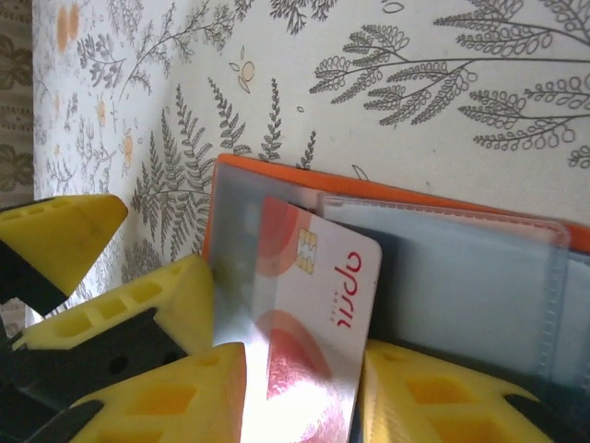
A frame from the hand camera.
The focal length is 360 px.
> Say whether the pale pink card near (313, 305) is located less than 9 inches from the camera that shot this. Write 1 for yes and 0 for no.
1
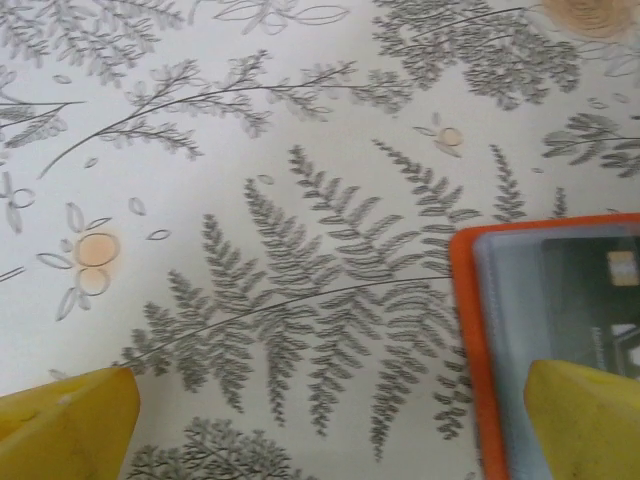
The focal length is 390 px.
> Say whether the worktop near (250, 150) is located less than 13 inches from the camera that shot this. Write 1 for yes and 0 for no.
1
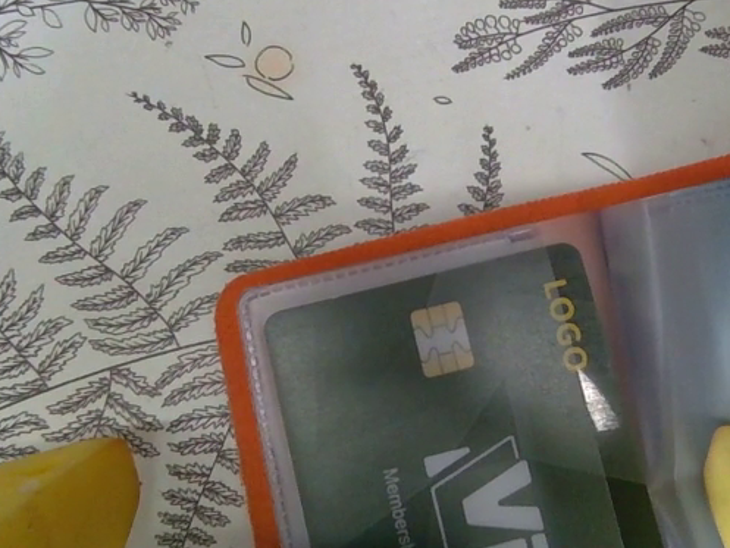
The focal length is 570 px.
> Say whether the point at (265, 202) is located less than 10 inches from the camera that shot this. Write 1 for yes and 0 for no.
1
